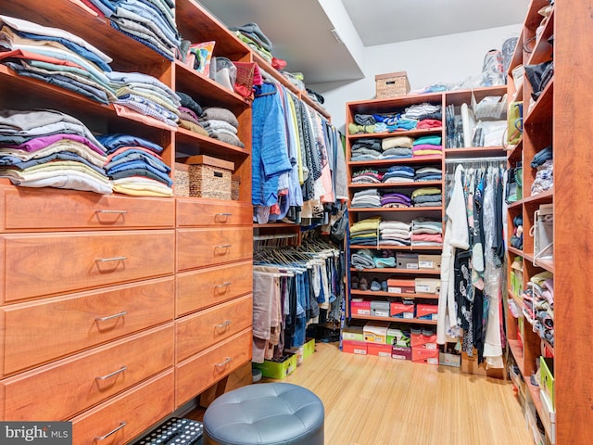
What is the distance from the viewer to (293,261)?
2854mm

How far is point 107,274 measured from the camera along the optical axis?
1.30 meters

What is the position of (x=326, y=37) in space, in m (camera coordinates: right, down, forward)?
(0.23, -1.42, 2.94)

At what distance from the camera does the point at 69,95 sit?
1225 millimetres

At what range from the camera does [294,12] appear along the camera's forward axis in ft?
8.31

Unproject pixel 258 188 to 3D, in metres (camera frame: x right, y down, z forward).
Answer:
(-0.22, -0.20, 2.24)

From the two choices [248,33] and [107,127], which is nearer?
[107,127]

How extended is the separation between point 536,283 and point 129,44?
2082 millimetres

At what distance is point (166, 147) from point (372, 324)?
2.61 m

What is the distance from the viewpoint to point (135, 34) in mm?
1461

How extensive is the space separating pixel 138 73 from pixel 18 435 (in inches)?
51.4

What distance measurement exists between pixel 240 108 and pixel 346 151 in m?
1.51

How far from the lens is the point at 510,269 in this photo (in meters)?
2.67

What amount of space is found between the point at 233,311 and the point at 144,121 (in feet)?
3.46

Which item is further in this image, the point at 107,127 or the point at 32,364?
the point at 107,127

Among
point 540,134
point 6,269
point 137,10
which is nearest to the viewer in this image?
point 6,269

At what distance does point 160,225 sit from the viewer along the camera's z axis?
1.54 m

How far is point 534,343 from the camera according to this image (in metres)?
2.14

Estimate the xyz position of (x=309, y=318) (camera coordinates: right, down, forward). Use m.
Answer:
(0.09, 0.71, 2.84)

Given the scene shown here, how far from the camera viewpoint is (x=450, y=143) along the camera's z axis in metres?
3.30

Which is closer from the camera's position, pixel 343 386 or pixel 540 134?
pixel 540 134

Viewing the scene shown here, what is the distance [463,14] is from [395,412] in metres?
3.17

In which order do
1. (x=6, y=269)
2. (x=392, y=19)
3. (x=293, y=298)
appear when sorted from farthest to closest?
(x=392, y=19)
(x=293, y=298)
(x=6, y=269)
